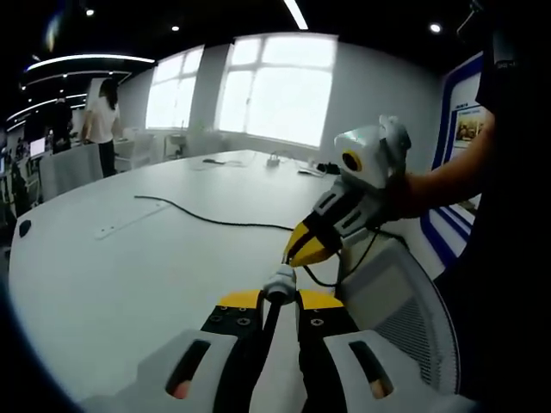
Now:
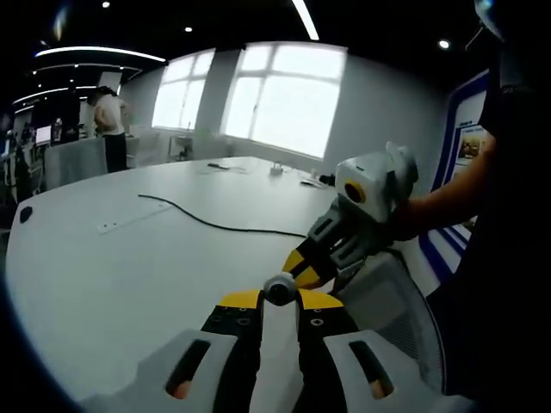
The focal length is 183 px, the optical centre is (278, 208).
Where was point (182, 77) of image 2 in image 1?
[173, 77]
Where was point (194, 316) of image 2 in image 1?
[196, 314]
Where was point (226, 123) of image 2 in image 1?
[220, 118]
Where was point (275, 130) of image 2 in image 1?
[269, 122]
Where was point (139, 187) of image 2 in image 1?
[135, 188]
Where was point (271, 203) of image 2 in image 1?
[269, 194]
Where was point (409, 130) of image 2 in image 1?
[404, 114]
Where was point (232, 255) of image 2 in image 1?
[232, 249]
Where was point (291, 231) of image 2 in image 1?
[289, 224]
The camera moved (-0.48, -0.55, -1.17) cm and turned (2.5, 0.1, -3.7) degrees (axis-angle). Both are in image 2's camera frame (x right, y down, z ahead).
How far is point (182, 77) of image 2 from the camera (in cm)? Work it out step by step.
In image 1: (173, 77)
Lens distortion: too large to triangulate
Depth ≈ 293.6 cm
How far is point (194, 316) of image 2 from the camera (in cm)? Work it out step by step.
In image 1: (196, 314)
Lens distortion: too large to triangulate
Depth ≈ 25.0 cm
